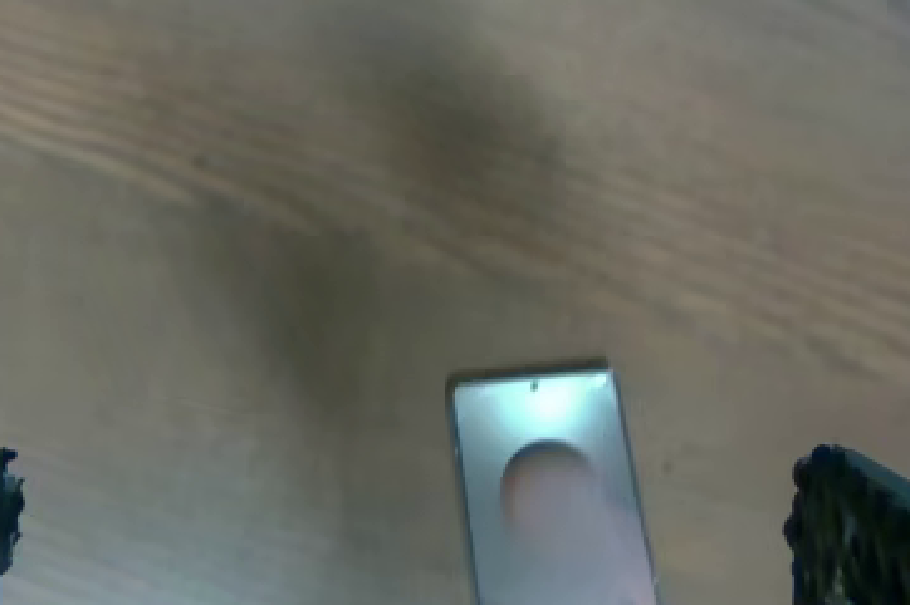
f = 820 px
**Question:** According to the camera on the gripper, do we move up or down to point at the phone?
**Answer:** down

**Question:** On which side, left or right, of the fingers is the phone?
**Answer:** right

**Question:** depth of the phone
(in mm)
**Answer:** approx. 335 mm

